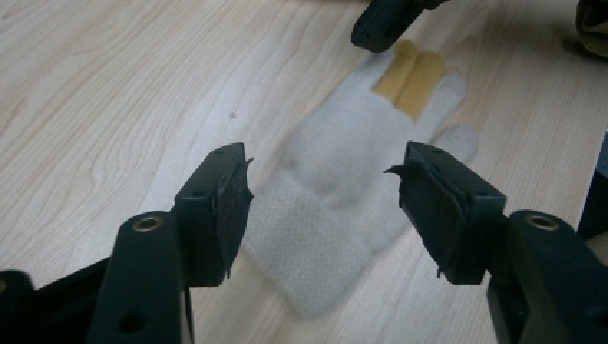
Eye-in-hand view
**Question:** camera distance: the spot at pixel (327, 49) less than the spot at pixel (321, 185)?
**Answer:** No

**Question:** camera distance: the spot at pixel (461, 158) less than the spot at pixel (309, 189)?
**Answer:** No

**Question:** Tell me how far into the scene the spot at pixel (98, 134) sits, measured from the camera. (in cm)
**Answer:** That's 20.0 cm.

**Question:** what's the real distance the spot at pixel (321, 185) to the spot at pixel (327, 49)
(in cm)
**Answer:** About 11.8 cm, straight-line.

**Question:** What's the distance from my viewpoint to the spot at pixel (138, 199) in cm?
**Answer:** I'd say 18.8 cm.

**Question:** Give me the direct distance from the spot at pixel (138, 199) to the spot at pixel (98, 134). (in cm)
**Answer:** That's roughly 5.4 cm.

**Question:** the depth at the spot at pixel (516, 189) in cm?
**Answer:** That's 21.1 cm.

